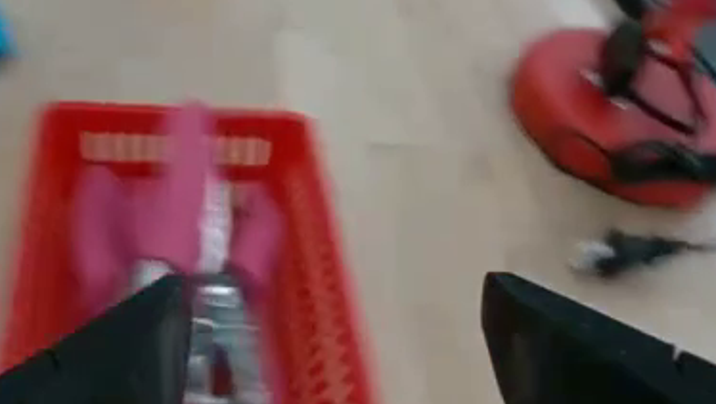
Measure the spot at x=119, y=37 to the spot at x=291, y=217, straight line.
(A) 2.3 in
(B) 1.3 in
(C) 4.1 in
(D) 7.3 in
(D)

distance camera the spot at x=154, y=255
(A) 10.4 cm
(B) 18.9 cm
(B)

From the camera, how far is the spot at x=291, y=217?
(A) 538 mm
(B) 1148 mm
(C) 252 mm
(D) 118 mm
(C)

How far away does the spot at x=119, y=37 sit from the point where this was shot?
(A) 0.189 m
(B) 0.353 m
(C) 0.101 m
(B)

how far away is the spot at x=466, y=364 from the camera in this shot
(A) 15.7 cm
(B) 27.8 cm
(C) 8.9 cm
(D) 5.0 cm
(B)

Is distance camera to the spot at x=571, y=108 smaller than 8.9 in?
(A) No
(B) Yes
(A)

